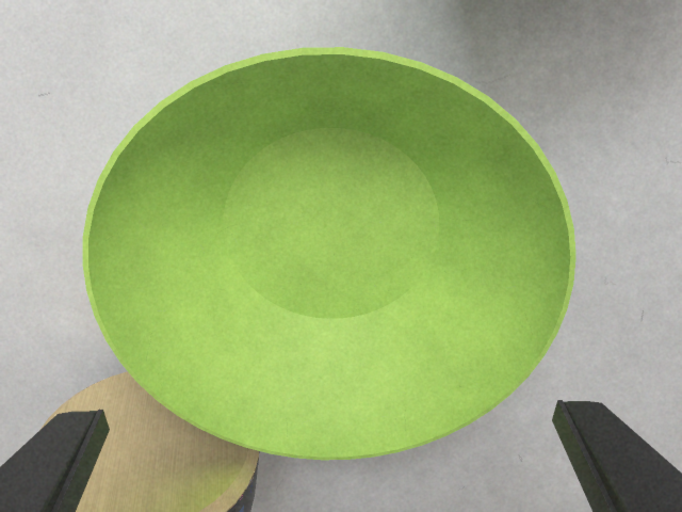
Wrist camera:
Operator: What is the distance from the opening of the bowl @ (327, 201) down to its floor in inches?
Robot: 1.7 inches
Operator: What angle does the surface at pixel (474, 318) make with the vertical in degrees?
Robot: 39 deg
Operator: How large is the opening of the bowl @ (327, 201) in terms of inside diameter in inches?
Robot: 5.8 inches
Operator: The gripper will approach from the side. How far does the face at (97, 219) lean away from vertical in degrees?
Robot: 19 deg
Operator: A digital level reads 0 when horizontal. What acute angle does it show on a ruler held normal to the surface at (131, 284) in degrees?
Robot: 34 deg
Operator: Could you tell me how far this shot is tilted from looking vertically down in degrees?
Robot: 31 deg
